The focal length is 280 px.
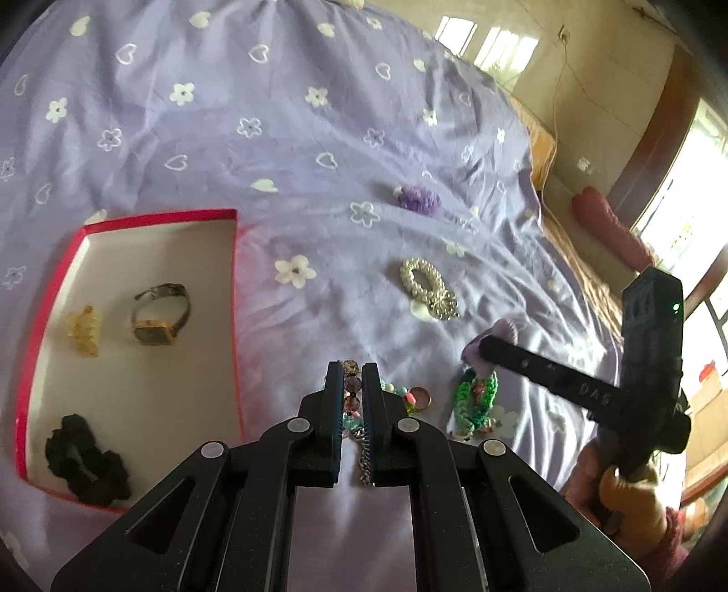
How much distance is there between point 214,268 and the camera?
0.829ft

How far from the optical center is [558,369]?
127mm

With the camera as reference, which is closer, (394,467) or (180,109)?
(394,467)

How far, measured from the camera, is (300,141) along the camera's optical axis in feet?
1.412

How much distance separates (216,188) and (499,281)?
42.0cm

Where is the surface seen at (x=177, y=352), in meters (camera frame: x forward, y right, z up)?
(0.193, -0.141, -0.042)

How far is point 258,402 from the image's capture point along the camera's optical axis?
0.625ft

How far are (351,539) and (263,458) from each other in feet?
0.443

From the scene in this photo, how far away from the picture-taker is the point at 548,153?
88.1 cm

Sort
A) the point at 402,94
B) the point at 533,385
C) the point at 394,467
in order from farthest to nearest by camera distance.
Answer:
the point at 402,94 > the point at 533,385 > the point at 394,467

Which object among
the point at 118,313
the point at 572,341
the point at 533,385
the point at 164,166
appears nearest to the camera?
the point at 118,313

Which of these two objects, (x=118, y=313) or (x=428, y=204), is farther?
(x=428, y=204)

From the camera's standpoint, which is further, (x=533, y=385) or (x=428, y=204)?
(x=428, y=204)

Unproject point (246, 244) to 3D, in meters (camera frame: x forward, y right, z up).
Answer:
(0.289, -0.114, 0.060)

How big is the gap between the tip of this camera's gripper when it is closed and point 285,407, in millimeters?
93

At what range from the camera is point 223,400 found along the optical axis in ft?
0.593

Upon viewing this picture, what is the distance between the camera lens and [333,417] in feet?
0.271

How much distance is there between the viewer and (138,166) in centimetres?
28.8

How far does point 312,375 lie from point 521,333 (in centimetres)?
26.4

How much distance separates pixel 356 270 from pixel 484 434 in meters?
0.218

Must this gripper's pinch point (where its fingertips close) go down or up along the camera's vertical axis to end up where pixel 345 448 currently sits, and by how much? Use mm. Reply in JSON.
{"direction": "down", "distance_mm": 73}

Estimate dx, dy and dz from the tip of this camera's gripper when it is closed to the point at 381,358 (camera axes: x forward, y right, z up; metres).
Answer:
(0.121, 0.028, -0.019)

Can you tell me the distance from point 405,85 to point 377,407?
61.1cm

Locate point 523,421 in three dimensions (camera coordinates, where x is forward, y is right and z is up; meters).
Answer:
(0.218, 0.168, -0.119)

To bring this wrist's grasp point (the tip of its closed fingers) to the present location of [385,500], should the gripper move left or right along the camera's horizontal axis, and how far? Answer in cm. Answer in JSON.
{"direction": "right", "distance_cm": 2.5}

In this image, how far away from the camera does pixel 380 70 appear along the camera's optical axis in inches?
16.40

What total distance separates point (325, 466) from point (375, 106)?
1.874 ft
